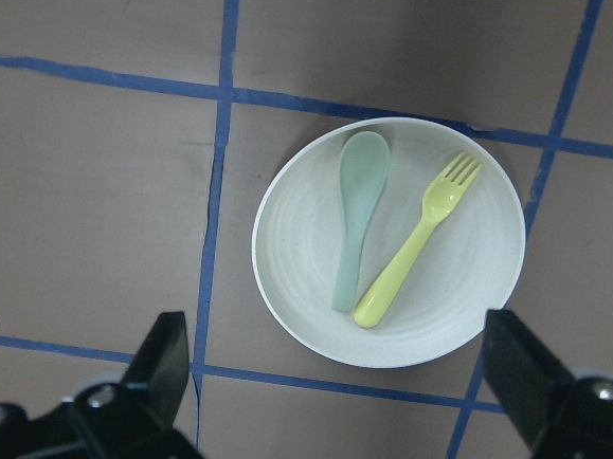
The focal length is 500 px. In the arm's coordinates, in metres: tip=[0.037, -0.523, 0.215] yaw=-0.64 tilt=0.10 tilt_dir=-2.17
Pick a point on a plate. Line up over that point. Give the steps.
Plate: pixel (463, 276)
Going straight down, the gripper lands at: (319, 165)
Error right in the picture ≈ 0.114 m
Error up in the picture ≈ -0.093 m
Picture right, in the arm's axes = (cos(yaw), sin(yaw)) = (cos(-0.64), sin(-0.64)) = (0.802, -0.597)
Picture up, in the arm's axes = (-sin(yaw), cos(yaw)) = (0.597, 0.802)
Move = error right × picture right + error up × picture up = 0.114 × (0.802, -0.597) + (-0.093) × (0.597, 0.802) = (0.036, -0.143) m
Goal = tip + move = (0.037, -0.523) + (0.036, -0.143) = (0.073, -0.666) m
Length of the move = √(0.036² + (-0.143)²) = 0.147 m
Lined up before the move (within 0.02 m)? 0.147 ≥ 0.02, so no
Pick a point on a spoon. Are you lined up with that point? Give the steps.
Spoon: pixel (364, 160)
Going straight down, the gripper lands at: (319, 165)
Error right in the picture ≈ 0.033 m
Error up in the picture ≈ 0.004 m
Picture right, in the arm's axes = (cos(yaw), sin(yaw)) = (cos(-0.64), sin(-0.64)) = (0.802, -0.597)
Picture up, in the arm's axes = (-sin(yaw), cos(yaw)) = (0.597, 0.802)
Move = error right × picture right + error up × picture up = 0.033 × (0.802, -0.597) + 0.004 × (0.597, 0.802) = (0.029, -0.016) m
Goal = tip + move = (0.037, -0.523) + (0.029, -0.016) = (0.066, -0.539) m
Length of the move = √(0.029² + (-0.016)²) = 0.033 m
Lined up (within 0.02 m)? 0.033 ≥ 0.02, so no
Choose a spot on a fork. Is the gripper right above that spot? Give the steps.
Fork: pixel (446, 189)
Going straight down, the gripper lands at: (319, 165)
Error right in the picture ≈ 0.093 m
Error up in the picture ≈ -0.018 m
Picture right, in the arm's axes = (cos(yaw), sin(yaw)) = (cos(-0.64), sin(-0.64)) = (0.802, -0.597)
Picture up, in the arm's axes = (-sin(yaw), cos(yaw)) = (0.597, 0.802)
Move = error right × picture right + error up × picture up = 0.093 × (0.802, -0.597) + (-0.018) × (0.597, 0.802) = (0.064, -0.070) m
Goal = tip + move = (0.037, -0.523) + (0.064, -0.070) = (0.101, -0.593) m
Length of the move = √(0.064² + (-0.070)²) = 0.095 m
Lined up (within 0.02 m)? 0.095 ≥ 0.02, so no
